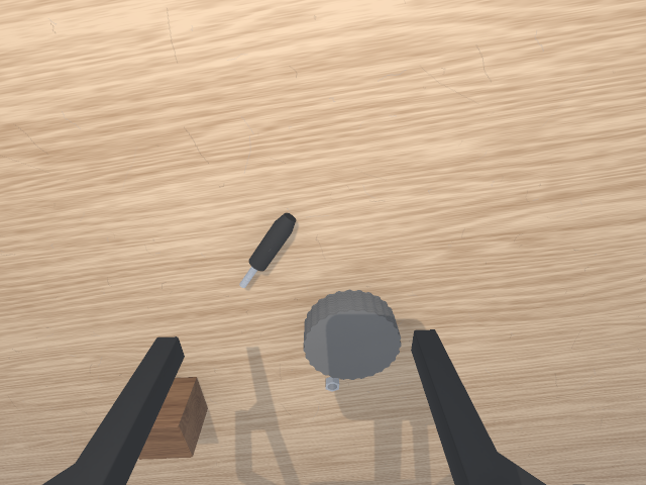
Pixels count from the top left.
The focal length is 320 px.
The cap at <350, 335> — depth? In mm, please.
Roughly 187 millimetres.
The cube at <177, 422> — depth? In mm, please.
Roughly 199 millimetres.
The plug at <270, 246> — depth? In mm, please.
Roughly 165 millimetres.
